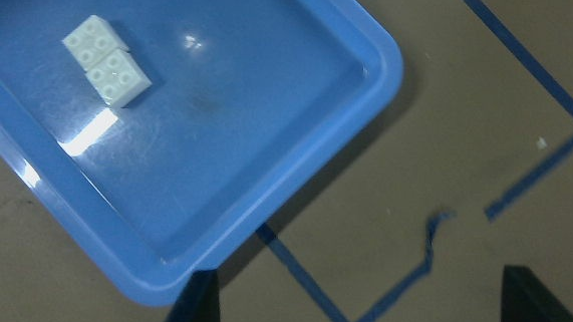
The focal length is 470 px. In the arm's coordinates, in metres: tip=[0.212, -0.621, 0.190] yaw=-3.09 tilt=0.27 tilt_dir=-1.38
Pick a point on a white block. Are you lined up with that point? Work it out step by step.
White block: pixel (116, 77)
Going straight down, the gripper lands at: (351, 227)
Error right in the picture ≈ -0.173 m
Error up in the picture ≈ 0.116 m
Picture right, in the arm's axes = (cos(yaw), sin(yaw)) = (cos(-3.09), sin(-3.09)) = (-0.999, -0.052)
Picture up, in the arm's axes = (-sin(yaw), cos(yaw)) = (0.052, -0.999)
Move = error right × picture right + error up × picture up = -0.173 × (-0.999, -0.052) + 0.116 × (0.052, -0.999) = (0.179, -0.107) m
Target = tip + move = (0.212, -0.621) + (0.179, -0.107) = (0.391, -0.728) m
Length of the move = √(0.179² + (-0.107)²) = 0.209 m
Lined up (within 0.02 m)? 0.209 ≥ 0.02, so no
